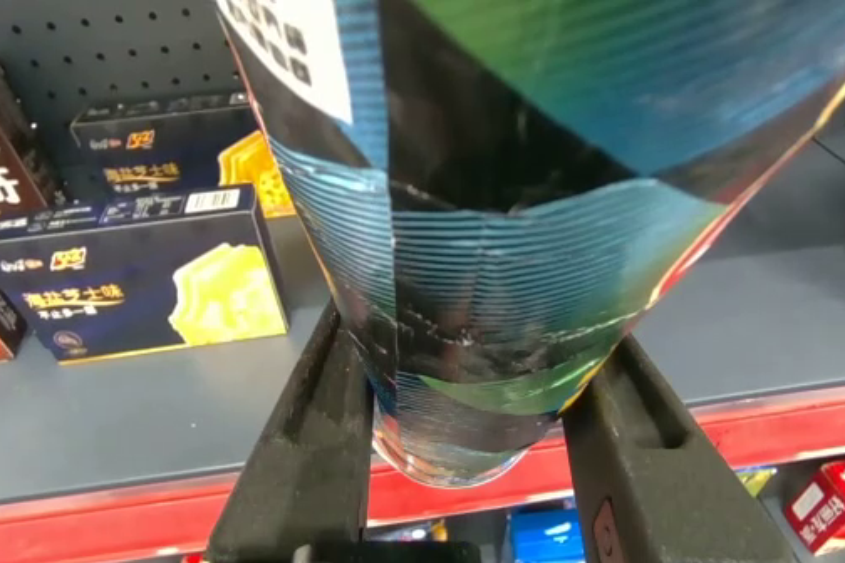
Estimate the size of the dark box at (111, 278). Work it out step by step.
Physical span ≈ 15.6 cm
Endpoints: (8, 293), (272, 255)
Span in pixels = √((272 − 8)² + (293 − 255)²) = 267 px
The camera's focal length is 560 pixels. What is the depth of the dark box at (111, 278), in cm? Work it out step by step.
Distance = focal length × physical span / span in pixels = 560 × 15.6 / 267 = 32.7 cm
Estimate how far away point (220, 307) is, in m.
0.358
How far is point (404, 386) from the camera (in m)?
0.080
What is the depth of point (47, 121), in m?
0.440
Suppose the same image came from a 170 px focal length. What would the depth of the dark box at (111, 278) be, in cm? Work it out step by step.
Distance = focal length × physical span / span in pixels = 170 × 15.6 / 267 = 9.9 cm
